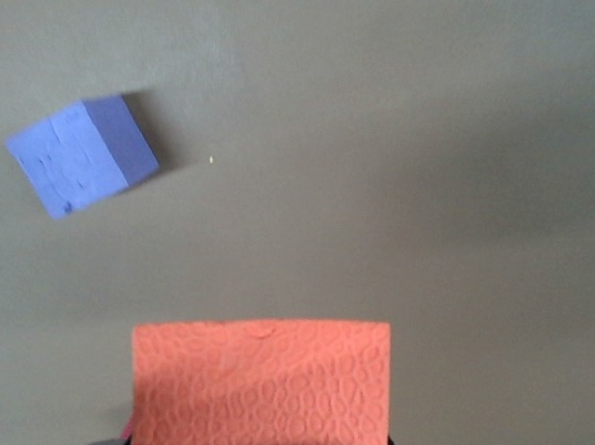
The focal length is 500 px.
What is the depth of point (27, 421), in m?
0.480
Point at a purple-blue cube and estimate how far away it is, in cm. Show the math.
Location: (84, 153)
Opposite edges: (31, 182), (137, 126)
Span in the image = sqrt((137 - 31)^2 + (182 - 126)^2) = 120 px
True span ≈ 8.0 cm
Distance = focal length * true span / span in the image = 500 * 8.0 / 120 = 33.3 cm
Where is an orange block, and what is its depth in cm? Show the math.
Location: (259, 440)
Opposite edges: (134, 434), (387, 434)
Span in the image = 387 - 134 = 253 px
True span ≈ 5.8 cm
Distance = focal length * true span / span in the image = 500 * 5.8 / 253 = 11.5 cm
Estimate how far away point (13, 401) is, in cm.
47.3
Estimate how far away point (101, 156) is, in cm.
31.4
